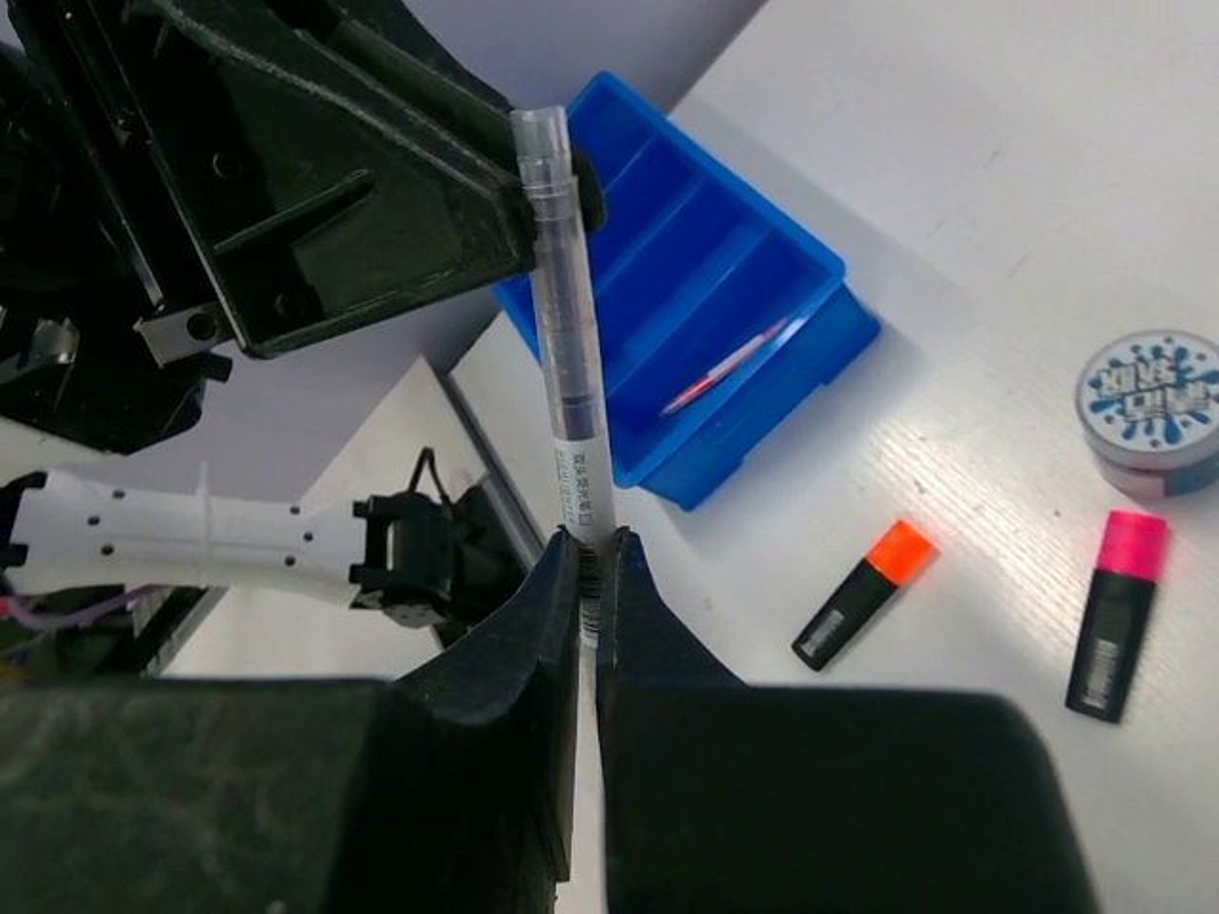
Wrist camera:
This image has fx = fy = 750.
[request] length the pink-capped highlighter seen at (1124, 579) please
[meters]
[reply] 0.103m
[request] i need the depth for the pink-capped highlighter seen at (1124, 579)
[meters]
[reply] 0.370m
[request] Quick one: depth of the orange-capped highlighter seen at (903, 551), in meters?
[reply] 0.440m
